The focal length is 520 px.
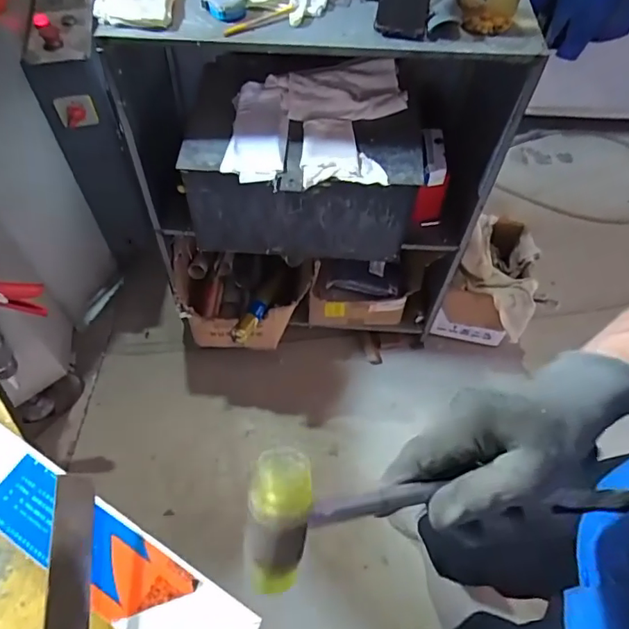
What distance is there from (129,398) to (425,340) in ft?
2.85

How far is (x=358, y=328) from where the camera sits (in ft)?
4.95

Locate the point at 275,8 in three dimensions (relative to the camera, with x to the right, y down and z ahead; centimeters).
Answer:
(-6.3, -50.7, 81.3)

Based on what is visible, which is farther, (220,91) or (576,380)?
(220,91)

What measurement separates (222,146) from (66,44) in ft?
1.35

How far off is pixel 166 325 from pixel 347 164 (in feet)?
2.85

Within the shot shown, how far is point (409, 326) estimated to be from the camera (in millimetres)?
1511

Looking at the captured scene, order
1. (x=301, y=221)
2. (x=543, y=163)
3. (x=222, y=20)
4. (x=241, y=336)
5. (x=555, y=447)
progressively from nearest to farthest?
1. (x=555, y=447)
2. (x=222, y=20)
3. (x=301, y=221)
4. (x=241, y=336)
5. (x=543, y=163)

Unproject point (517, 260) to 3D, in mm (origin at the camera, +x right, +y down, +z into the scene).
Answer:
(547, -151, 1411)

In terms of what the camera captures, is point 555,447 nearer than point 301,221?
Yes

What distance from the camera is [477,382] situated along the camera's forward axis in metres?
1.50

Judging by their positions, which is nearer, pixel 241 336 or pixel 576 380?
pixel 576 380

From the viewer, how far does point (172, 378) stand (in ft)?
4.99

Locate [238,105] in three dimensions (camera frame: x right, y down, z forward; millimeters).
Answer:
(-155, -428, 1018)

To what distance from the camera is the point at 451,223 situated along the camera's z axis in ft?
3.90

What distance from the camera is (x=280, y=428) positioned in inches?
54.92

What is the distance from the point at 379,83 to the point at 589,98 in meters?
1.05

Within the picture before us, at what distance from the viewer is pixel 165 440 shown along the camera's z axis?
140.9 centimetres

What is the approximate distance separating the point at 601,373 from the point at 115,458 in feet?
4.16

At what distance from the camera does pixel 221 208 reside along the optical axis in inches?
39.98

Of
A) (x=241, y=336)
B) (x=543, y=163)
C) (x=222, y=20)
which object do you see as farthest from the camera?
(x=543, y=163)

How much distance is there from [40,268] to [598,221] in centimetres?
182.3

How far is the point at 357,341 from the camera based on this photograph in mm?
1536
